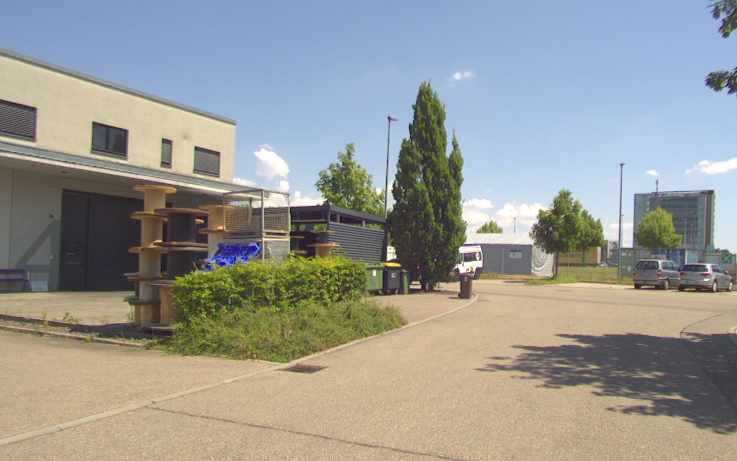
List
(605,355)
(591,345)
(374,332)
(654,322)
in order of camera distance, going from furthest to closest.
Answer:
(654,322) → (374,332) → (591,345) → (605,355)

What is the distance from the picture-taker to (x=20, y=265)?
76.2ft

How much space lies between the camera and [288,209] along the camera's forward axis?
12.5 metres

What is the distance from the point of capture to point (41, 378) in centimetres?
726

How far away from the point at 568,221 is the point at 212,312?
30574 millimetres

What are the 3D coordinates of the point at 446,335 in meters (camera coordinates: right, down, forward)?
(1.60, 2.08, 11.23)

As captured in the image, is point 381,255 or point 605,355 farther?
point 381,255

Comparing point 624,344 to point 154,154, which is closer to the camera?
point 624,344

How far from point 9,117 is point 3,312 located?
10.8 meters

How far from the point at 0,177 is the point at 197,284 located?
17406 millimetres

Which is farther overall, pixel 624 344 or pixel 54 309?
pixel 54 309

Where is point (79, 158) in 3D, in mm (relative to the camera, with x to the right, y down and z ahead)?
(-10764, -2617, 22066)

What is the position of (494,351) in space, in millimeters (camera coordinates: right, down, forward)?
(2120, 1972, 9221)

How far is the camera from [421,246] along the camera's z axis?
947 inches

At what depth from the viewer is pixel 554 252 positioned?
35.9 m

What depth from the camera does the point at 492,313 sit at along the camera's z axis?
16.0 metres

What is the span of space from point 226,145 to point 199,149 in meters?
1.74

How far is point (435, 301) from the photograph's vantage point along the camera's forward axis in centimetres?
2059

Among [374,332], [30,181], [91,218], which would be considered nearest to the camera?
[374,332]

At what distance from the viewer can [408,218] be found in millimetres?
24283

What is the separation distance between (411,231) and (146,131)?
13624 millimetres

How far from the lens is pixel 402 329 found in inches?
477

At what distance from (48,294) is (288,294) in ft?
54.4
